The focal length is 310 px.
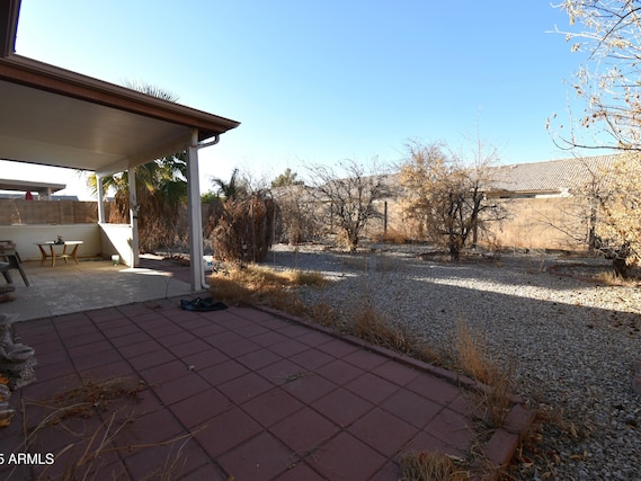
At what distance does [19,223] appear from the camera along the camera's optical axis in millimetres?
7881

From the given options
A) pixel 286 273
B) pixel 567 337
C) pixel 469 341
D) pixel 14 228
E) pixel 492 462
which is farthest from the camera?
pixel 14 228

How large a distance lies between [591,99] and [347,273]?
4.78 meters

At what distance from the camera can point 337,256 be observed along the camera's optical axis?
8635 mm

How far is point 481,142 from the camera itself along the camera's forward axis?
24.0 feet

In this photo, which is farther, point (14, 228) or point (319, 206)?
point (319, 206)

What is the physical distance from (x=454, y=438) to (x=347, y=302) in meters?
2.59

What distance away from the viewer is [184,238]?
10.1 m

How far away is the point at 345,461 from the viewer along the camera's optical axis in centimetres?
146

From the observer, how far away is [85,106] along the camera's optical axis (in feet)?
12.1

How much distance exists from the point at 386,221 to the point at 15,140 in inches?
352

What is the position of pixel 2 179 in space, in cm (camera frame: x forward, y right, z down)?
(931, -912, -175)

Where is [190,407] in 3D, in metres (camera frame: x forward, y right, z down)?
(1.91, -0.78, 1.01)

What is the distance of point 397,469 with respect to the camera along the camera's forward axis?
1.41 metres

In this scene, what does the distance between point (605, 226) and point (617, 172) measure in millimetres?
1079

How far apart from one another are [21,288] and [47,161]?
3.70 meters

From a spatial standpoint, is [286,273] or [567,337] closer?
[567,337]

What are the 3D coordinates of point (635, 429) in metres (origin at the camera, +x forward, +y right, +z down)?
(1.69, 1.81, 1.09)

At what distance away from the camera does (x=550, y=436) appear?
1.67 metres

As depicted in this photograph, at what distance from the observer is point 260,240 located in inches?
294

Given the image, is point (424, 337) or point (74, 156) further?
point (74, 156)

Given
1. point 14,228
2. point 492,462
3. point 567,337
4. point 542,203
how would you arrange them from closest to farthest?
point 492,462, point 567,337, point 14,228, point 542,203

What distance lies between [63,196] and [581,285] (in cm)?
2531
